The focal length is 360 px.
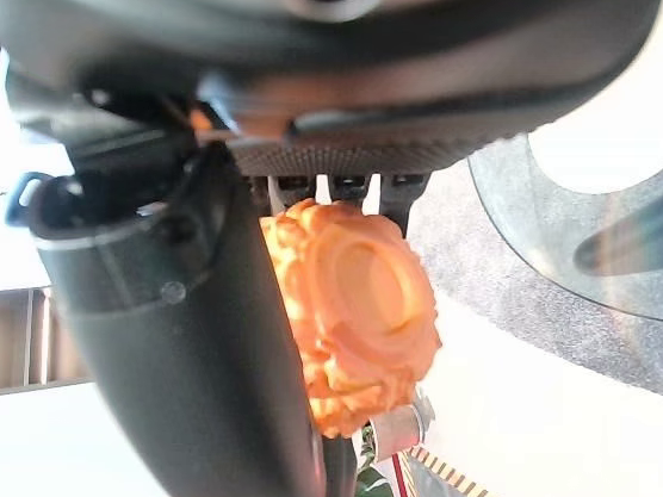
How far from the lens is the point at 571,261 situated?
42.7 cm

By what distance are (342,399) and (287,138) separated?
0.289 feet

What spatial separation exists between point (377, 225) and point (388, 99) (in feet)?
0.248

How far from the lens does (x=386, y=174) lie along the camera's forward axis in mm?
102

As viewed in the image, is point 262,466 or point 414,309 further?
point 414,309

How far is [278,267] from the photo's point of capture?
4.96 inches

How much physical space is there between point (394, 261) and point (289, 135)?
7.3 centimetres

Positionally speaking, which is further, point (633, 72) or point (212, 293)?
point (633, 72)

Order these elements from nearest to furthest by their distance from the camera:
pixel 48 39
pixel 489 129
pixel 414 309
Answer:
pixel 48 39
pixel 489 129
pixel 414 309

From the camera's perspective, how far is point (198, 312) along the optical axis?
0.059m

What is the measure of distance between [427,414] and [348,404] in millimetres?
1480

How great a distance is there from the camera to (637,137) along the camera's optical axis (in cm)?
34.0

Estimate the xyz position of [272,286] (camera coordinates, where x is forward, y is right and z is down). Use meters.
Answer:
(0.072, -0.012, 0.008)

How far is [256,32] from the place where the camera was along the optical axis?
0.157ft

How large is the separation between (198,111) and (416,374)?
4.00 inches

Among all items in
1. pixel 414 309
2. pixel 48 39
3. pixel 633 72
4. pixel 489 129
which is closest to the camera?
pixel 48 39

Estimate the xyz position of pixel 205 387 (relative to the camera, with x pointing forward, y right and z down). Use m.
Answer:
(0.063, -0.023, 0.026)

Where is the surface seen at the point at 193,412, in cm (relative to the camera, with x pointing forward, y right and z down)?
(6.4, -2.6, 3.1)

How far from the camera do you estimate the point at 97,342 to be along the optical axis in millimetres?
56

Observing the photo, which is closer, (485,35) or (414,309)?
(485,35)

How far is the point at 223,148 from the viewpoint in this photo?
0.063 m

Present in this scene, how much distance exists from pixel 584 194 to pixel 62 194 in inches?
18.66

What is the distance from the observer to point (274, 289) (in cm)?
7.3
